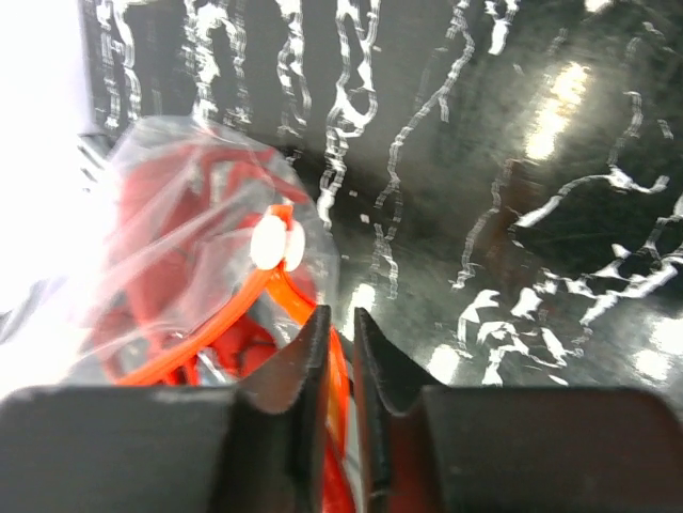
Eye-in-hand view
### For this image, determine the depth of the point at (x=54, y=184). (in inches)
21.3 inches

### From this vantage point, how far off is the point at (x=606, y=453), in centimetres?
3.1 centimetres

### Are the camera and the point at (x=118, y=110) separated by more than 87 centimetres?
No

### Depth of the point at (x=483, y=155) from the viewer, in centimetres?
17.4 centimetres

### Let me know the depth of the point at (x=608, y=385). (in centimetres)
16.3 centimetres

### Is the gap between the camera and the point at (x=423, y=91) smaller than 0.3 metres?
Yes

